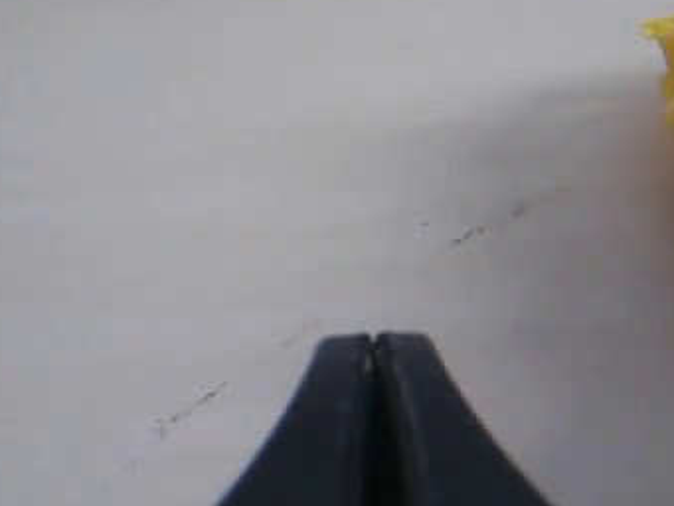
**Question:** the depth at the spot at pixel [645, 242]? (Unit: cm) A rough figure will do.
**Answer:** Looks like 35 centimeters.

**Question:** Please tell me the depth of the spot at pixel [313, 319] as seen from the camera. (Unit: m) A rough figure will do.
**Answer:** The spot at pixel [313, 319] sits about 0.35 meters away.

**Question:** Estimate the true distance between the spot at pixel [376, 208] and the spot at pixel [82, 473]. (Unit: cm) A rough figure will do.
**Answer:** Approximately 15 centimeters.

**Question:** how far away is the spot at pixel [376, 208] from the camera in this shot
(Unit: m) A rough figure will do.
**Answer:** 0.39 meters or so.

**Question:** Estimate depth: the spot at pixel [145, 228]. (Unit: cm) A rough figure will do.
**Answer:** That's 40 centimeters.

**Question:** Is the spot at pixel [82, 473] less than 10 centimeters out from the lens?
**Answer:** no

